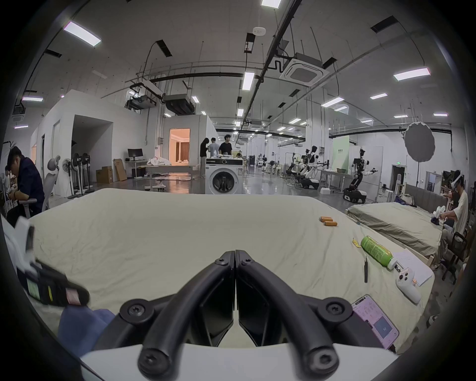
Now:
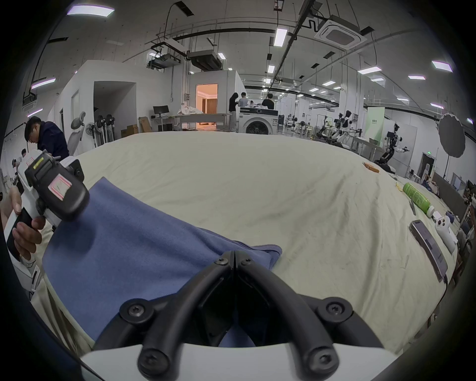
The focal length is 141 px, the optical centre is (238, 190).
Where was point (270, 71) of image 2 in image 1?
[239, 114]
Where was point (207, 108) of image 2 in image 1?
[181, 151]
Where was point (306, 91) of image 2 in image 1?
[274, 130]
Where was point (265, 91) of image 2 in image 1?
[236, 133]
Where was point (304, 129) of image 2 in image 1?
[274, 168]
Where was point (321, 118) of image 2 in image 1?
[289, 156]
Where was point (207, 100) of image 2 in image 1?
[180, 143]
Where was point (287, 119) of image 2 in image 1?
[258, 159]
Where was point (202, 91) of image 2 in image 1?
[176, 135]
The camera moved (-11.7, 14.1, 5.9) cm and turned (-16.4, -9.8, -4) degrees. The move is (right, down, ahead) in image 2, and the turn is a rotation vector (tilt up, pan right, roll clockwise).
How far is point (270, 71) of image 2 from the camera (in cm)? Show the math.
Match in image 1: (239, 114)
Lens distortion: too large to triangulate
Estimated depth ≈ 553.4 cm
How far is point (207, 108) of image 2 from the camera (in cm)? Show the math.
Match in image 1: (181, 151)
Lens distortion: too large to triangulate
Estimated depth ≈ 662.6 cm
